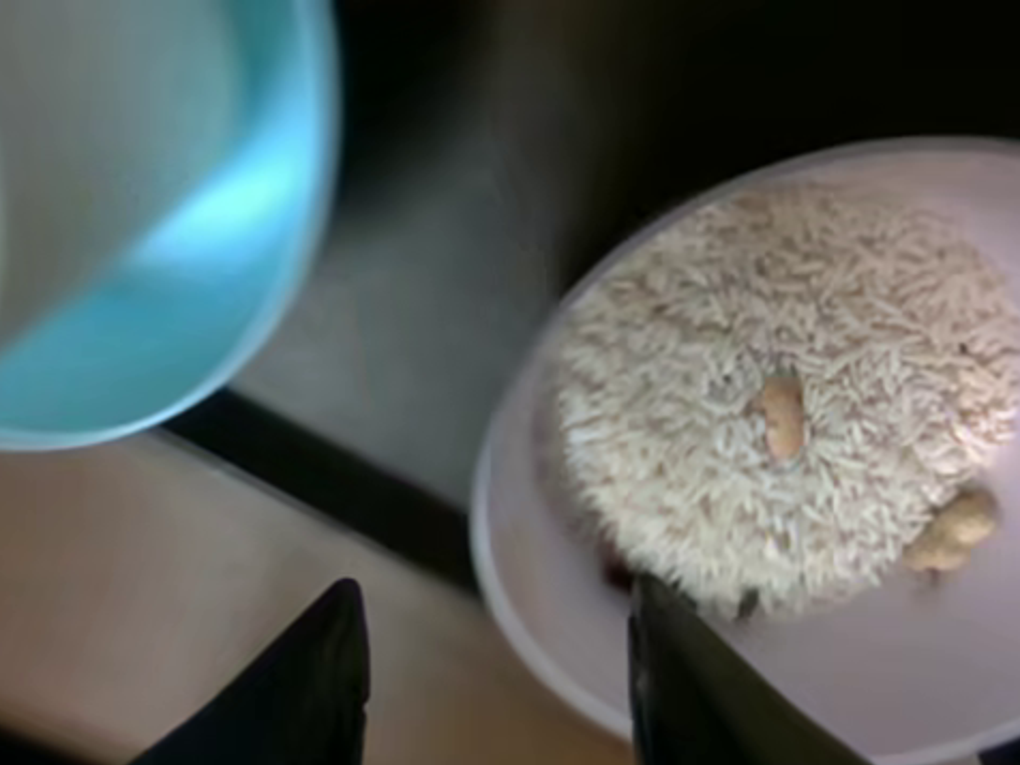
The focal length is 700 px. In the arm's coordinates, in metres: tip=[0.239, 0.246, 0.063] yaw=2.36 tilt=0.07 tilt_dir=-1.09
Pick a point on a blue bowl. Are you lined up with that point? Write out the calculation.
Blue bowl: pixel (144, 343)
Going straight down, the gripper lands at: (501, 467)
Gap right in the picture ≈ -0.068 m
Gap up in the picture ≈ 0.024 m
Picture right, in the arm's axes = (cos(yaw), sin(yaw)) = (cos(2.36), sin(2.36)) = (-0.710, 0.704)
Picture up, in the arm's axes = (-sin(yaw), cos(yaw)) = (-0.704, -0.710)
Move = gap right * picture right + gap up * picture up = -0.068 * (-0.710, 0.704) + 0.024 * (-0.704, -0.710) = (0.031, -0.065) m
Target = tip + move = (0.239, 0.246) + (0.031, -0.065) = (0.270, 0.181) m
Distance to move = sqrt(0.031^2 + (-0.065)^2) = 0.072 m
Lined up (within 0.02 m)? 0.072 >= 0.02, so no
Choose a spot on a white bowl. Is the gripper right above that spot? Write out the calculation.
White bowl: pixel (931, 673)
Going straight down, the gripper lands at: (501, 467)
Gap right in the picture ≈ 0.088 m
Gap up in the picture ≈ -0.039 m
Picture right, in the arm's axes = (cos(yaw), sin(yaw)) = (cos(2.36), sin(2.36)) = (-0.710, 0.704)
Picture up, in the arm's axes = (-sin(yaw), cos(yaw)) = (-0.704, -0.710)
Move = gap right * picture right + gap up * picture up = 0.088 * (-0.710, 0.704) + (-0.039) * (-0.704, -0.710) = (-0.035, 0.090) m
Target = tip + move = (0.239, 0.246) + (-0.035, 0.090) = (0.204, 0.336) m
Distance to move = sqrt((-0.035)^2 + 0.090^2) = 0.097 m
Lined up (within 0.02 m)? 0.097 >= 0.02, so no
